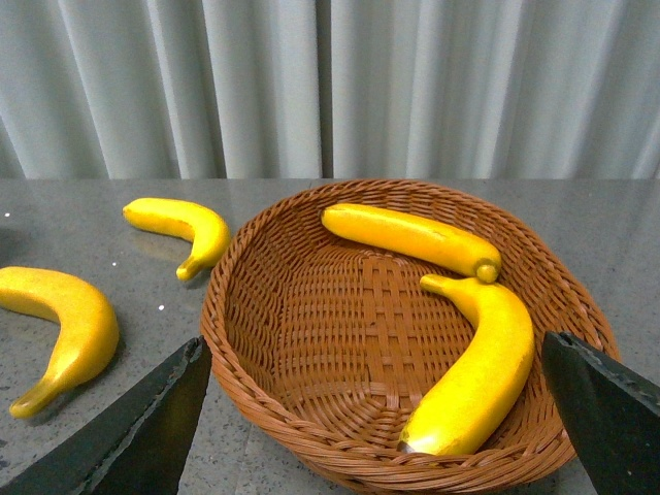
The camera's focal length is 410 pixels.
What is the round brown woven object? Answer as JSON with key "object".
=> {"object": "basket"}
At what distance from the camera does pixel column 238, row 462 appear? Use inches.
=> 9.5
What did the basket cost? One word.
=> Unknown
Depth ordering question: the straighter banana at column 413, row 235 in front of pixel column 422, row 77 relative to the camera?
=> yes
Compute the depth of the curved banana at column 480, row 366 in camera coordinates. Use inches.
=> 9.5
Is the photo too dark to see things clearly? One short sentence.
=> No, the scene is lit well enough to see things clearly.
For the log: distance between the straighter banana at column 413, row 235 and the curved banana at column 480, row 366? Use inches.
=> 6.5
